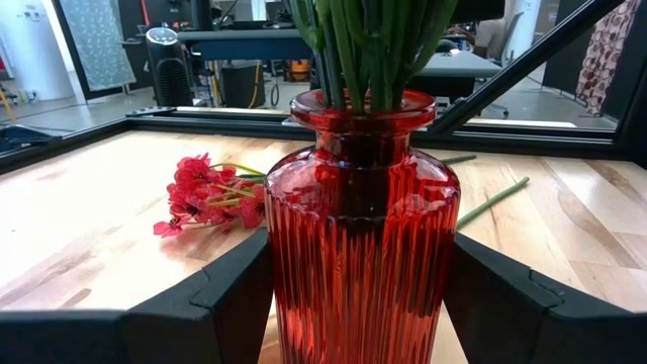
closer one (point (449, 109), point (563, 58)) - point (449, 109)
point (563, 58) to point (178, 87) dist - 5.32 m
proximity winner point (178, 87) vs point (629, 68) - point (178, 87)
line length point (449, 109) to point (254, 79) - 3.42 m
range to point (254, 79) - 3.54 m
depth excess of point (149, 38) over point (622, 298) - 1.09 m
